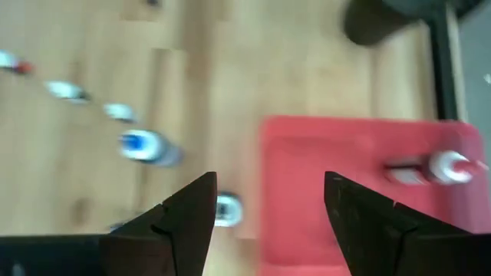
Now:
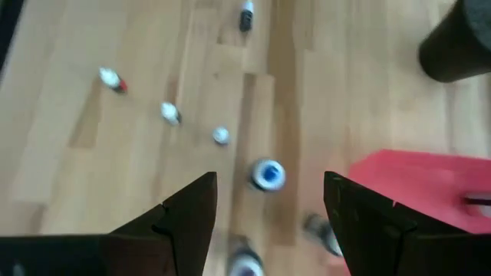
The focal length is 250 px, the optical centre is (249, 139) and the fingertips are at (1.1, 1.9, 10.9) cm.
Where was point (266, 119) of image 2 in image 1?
[175, 94]
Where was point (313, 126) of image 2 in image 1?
[226, 98]
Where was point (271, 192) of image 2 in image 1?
[180, 166]
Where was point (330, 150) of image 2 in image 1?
[243, 122]
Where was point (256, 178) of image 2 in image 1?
[165, 154]
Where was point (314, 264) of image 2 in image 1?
[224, 238]
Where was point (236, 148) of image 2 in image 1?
[143, 125]
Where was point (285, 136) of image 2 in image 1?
[195, 110]
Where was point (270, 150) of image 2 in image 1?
[179, 125]
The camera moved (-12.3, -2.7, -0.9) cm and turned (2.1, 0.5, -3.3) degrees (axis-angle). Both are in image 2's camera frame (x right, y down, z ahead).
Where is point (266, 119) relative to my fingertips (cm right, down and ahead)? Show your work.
Match in image 1: (175, 94)
Lens distortion: small
Corrected for the turn = (175, 94) rotated by (-2.1, -0.5, 3.3) degrees = (176, 99)
Disparity in x = 176 - 266 = -90 px
Pixels from centre = 176 - 249 = -73 px
Depth = (focal length · move right - pixels from centre · move ahead) / disparity = (250 · (-12.3) - (-73) · (-0.9)) / (-90) = (-3075 - 65.7) / (-90) = -3140.7 / (-90) = 34.9 cm
Right of the camera = (x - centre x) · depth / focal length = (266 - 249) · 34.9 / 250 = 2.4 cm
Down from the camera = (y - centre y) · depth / focal length = (119 - 139) · 34.9 / 250 = -2.8 cm
Offset = (right, down, depth) - fingertips = (2.4, -2.8, 34.9) - (1.1, 1.9, 10.9) = (1.3, -4.7, 24.0) cm
Would the fingertips close on that exact spot? no
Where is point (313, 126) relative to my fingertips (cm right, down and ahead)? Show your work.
Match in image 1: (226, 98)
Lens distortion: small
Corrected for the turn = (226, 98) rotated by (-2.1, -0.5, 3.3) degrees = (226, 106)
Disparity in x = 226 - 313 = -87 px
Pixels from centre = 226 - 249 = -23 px
Depth = (focal length · move right - pixels from centre · move ahead) / disparity = (250 · (-12.3) - (-23) · (-0.9)) / (-87) = (-3075 - 20.7) / (-87) = -3095.7 / (-87) = 35.6 cm
Right of the camera = (x - centre x) · depth / focal length = (313 - 249) · 35.6 / 250 = 9.1 cm
Down from the camera = (y - centre y) · depth / focal length = (126 - 139) · 35.6 / 250 = -1.9 cm
Offset = (right, down, depth) - fingertips = (9.1, -1.9, 35.6) - (1.1, 1.9, 10.9) = (8.0, -3.8, 24.7) cm
Would the fingertips close on that exact spot? no
